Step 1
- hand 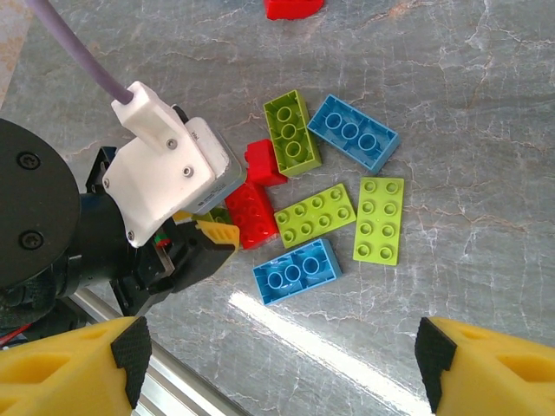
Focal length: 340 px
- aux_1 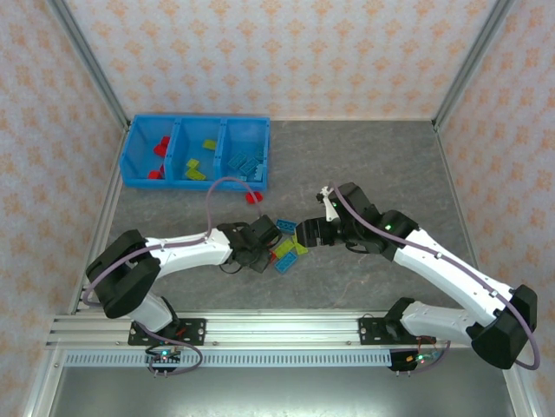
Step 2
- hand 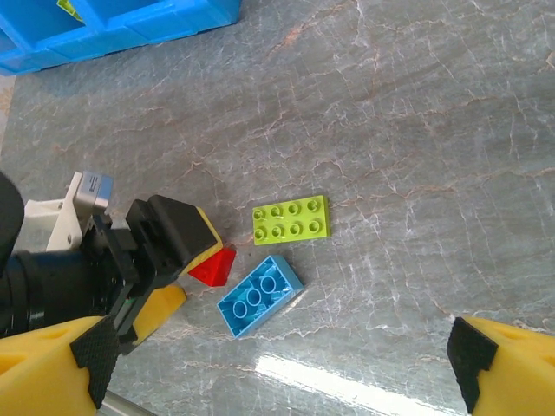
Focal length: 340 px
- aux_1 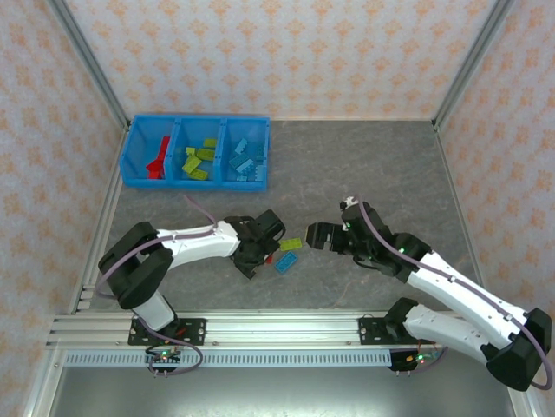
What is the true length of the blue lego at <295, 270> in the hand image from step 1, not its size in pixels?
Roughly 67 millimeters.
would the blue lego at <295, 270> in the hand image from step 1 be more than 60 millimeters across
no
